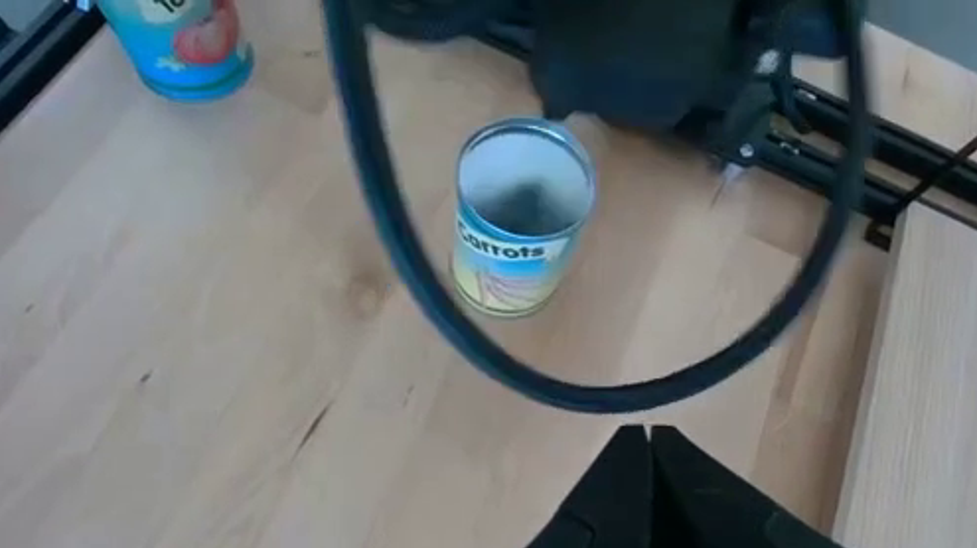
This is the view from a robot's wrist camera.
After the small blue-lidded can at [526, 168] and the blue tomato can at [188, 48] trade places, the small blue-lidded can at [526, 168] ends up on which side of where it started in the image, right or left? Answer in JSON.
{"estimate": "left"}
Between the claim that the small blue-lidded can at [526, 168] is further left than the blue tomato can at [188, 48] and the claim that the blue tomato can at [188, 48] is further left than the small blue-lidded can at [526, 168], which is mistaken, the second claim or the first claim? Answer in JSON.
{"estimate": "the first claim"}
